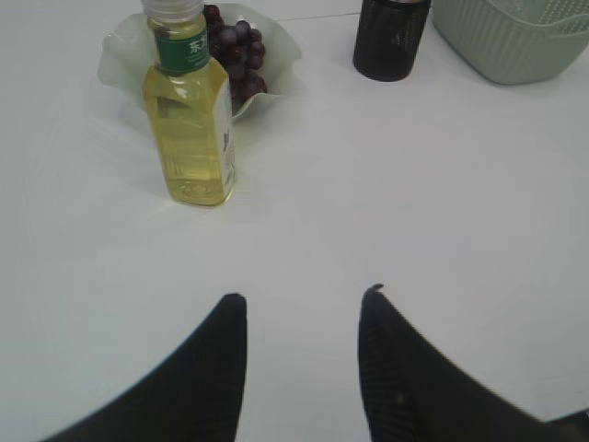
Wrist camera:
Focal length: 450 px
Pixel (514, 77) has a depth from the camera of 22.7 inches.
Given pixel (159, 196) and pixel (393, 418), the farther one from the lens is pixel (159, 196).
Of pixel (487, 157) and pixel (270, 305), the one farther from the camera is pixel (487, 157).
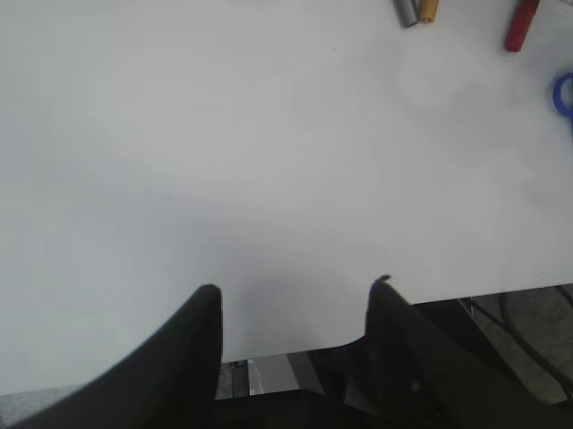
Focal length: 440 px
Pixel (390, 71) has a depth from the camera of 13.0 inches.
